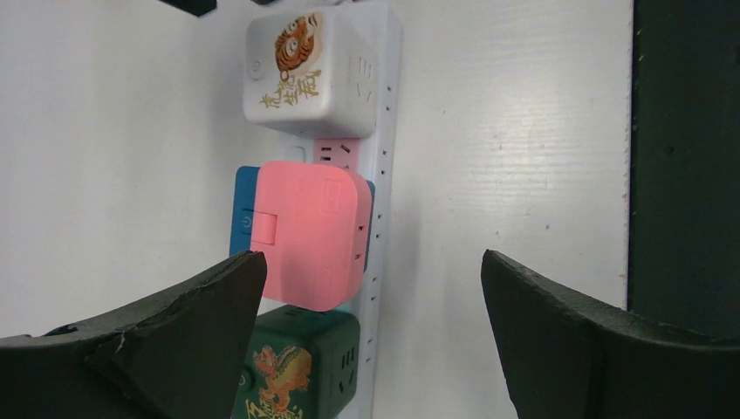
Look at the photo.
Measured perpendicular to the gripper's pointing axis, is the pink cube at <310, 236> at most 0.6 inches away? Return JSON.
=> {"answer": false}
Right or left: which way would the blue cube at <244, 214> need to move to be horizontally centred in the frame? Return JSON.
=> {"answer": "right"}
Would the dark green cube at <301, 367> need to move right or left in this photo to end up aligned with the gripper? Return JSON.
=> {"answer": "right"}
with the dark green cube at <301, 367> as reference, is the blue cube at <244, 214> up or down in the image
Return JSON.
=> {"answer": "up"}
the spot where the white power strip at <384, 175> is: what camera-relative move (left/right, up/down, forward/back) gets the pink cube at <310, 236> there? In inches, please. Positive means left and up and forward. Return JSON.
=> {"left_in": -1, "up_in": 1, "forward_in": 3}
